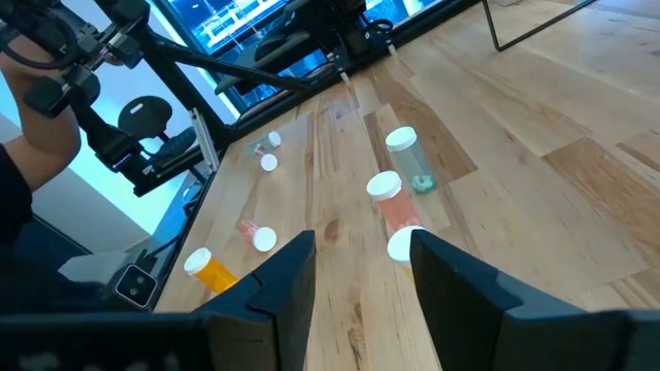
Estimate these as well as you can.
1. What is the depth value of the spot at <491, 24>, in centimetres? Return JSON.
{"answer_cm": 43.1}
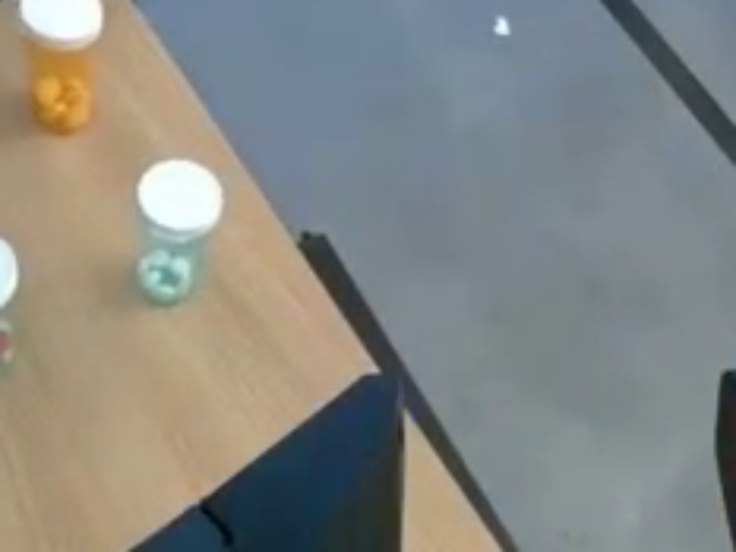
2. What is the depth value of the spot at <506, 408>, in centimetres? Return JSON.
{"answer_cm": 151.2}
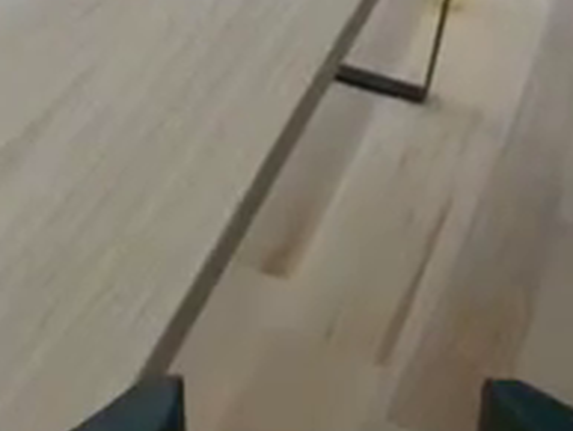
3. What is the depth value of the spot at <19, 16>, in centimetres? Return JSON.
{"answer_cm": 24.0}
